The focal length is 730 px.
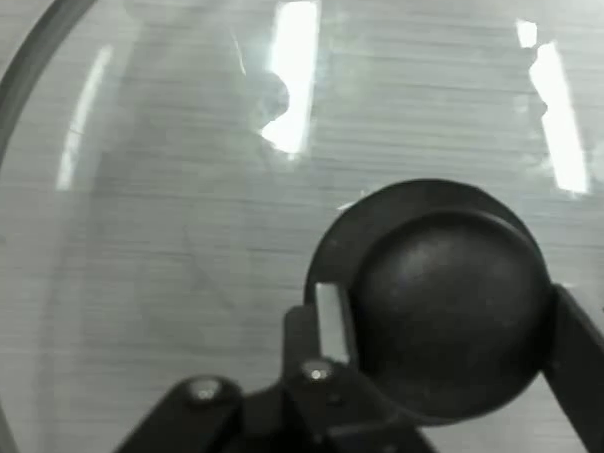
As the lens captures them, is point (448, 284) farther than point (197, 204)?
No

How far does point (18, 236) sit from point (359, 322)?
0.482ft

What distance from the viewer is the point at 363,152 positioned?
0.257m

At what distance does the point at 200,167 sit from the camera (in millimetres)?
255

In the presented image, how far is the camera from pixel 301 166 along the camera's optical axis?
25.6 centimetres

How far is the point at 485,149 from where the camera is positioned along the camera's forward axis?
25.9 centimetres

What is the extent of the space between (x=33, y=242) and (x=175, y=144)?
0.059 meters

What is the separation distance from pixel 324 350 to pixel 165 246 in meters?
0.130

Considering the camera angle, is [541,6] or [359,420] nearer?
[359,420]

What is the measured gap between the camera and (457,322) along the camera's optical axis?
156mm

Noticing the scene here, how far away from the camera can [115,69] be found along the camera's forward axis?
0.825 feet

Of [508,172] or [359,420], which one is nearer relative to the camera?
[359,420]

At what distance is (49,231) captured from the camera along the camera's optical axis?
0.254 m

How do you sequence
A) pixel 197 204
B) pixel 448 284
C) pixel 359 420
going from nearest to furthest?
pixel 359 420 < pixel 448 284 < pixel 197 204

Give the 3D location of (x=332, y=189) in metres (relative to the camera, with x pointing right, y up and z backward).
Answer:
(0.011, 0.013, -0.257)

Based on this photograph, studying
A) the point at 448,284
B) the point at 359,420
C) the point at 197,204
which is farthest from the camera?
the point at 197,204

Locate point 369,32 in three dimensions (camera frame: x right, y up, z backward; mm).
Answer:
(23, 67, -254)

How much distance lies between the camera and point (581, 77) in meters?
0.258

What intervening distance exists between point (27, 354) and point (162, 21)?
0.124 m

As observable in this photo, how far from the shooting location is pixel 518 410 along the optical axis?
266 millimetres

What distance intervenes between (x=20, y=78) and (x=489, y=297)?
138mm

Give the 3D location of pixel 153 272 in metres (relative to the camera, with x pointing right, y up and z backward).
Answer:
(-0.052, -0.016, -0.256)

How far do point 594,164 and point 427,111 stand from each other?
0.207 feet
